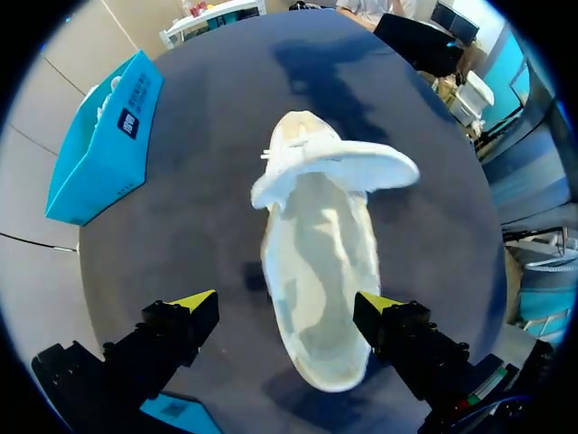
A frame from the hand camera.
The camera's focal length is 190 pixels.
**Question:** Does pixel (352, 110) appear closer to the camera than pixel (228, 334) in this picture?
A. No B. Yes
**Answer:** A. No

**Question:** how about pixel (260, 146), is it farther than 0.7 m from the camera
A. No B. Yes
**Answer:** A. No

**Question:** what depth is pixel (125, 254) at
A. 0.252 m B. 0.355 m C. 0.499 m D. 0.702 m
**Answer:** A. 0.252 m

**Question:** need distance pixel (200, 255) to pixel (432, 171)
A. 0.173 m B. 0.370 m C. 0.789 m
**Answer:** B. 0.370 m

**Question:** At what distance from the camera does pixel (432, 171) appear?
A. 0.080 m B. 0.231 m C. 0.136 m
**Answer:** B. 0.231 m

